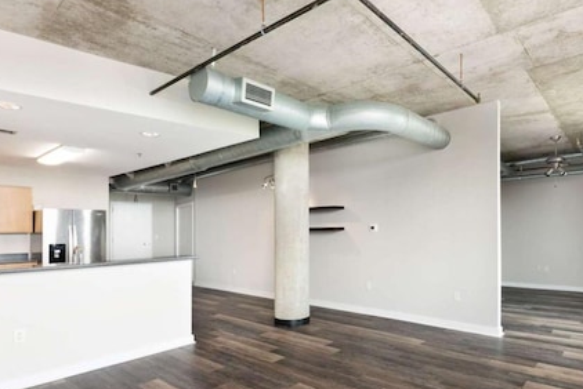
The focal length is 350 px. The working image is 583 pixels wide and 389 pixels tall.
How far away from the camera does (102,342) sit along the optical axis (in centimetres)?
396

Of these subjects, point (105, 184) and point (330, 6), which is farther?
point (105, 184)

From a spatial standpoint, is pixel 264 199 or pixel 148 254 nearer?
pixel 264 199

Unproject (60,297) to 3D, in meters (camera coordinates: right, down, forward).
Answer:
(-2.23, 1.04, 3.80)

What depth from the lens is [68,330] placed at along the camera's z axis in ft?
12.4

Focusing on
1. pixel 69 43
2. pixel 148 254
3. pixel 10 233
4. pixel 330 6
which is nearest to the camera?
pixel 330 6

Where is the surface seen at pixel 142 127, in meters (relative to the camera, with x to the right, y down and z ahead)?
(-1.48, -0.66, 4.04)

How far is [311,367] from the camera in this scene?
11.3 feet

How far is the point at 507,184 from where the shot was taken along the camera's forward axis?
829cm

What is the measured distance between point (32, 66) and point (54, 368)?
8.90 feet

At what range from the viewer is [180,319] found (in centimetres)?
456

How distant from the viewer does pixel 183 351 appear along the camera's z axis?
4242 millimetres

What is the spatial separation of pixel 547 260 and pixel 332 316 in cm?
565

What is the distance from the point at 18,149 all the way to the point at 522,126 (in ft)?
23.4

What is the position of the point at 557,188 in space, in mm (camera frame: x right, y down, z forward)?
(6171, -149, 7422)

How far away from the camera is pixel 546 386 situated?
8.73ft

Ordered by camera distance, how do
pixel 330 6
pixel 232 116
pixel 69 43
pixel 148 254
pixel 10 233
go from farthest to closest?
pixel 148 254, pixel 10 233, pixel 232 116, pixel 69 43, pixel 330 6

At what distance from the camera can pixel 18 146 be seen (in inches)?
194

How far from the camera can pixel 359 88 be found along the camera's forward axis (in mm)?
4258

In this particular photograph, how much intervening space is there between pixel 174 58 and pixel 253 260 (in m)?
5.01

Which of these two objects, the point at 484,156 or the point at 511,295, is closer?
the point at 484,156

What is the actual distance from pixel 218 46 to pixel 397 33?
1553 mm

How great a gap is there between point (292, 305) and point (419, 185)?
262cm
